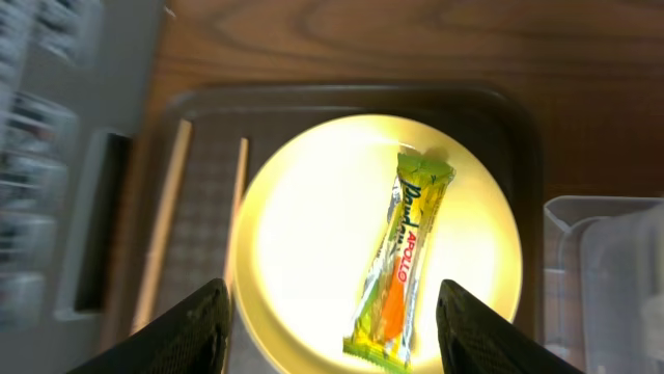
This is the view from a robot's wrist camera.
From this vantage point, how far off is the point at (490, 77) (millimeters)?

238 mm

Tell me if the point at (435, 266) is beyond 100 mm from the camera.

Yes

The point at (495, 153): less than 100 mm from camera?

No

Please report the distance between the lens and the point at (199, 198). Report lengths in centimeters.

27.0 cm

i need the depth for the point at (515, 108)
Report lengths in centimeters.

22.8 cm

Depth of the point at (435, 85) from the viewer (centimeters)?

24.3 cm

